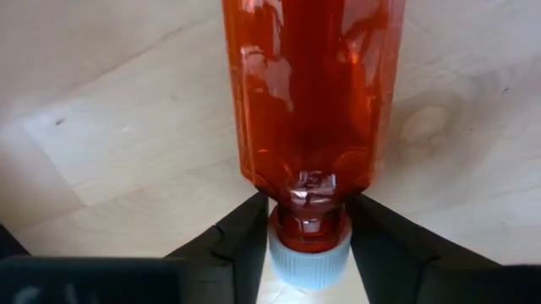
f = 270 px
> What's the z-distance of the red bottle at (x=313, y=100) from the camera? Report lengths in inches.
2.7in
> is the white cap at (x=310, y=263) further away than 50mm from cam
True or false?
true
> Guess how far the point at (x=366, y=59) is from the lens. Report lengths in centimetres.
6.7cm
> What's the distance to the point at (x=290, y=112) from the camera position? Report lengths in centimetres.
7.1cm
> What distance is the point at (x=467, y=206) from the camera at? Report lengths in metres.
0.108m
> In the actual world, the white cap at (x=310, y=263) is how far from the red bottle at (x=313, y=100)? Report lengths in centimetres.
5.3cm
